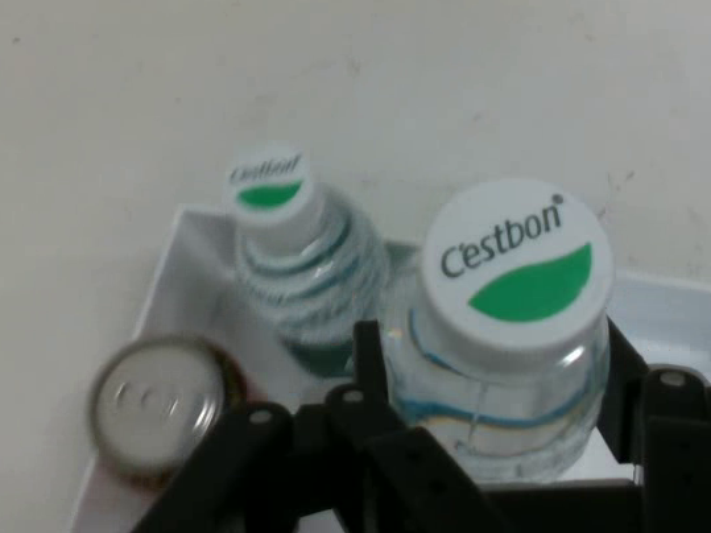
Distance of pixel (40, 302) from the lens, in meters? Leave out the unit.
0.480
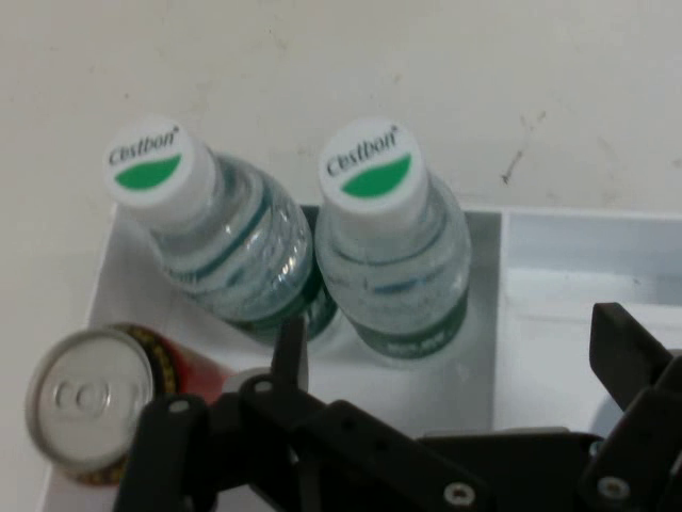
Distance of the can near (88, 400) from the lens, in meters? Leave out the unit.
0.254
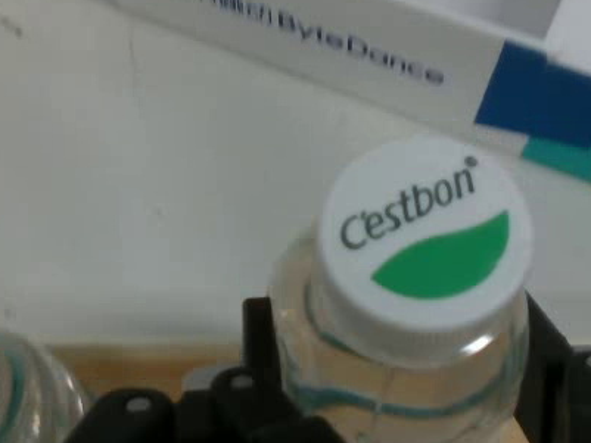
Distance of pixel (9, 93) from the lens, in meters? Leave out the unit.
0.438
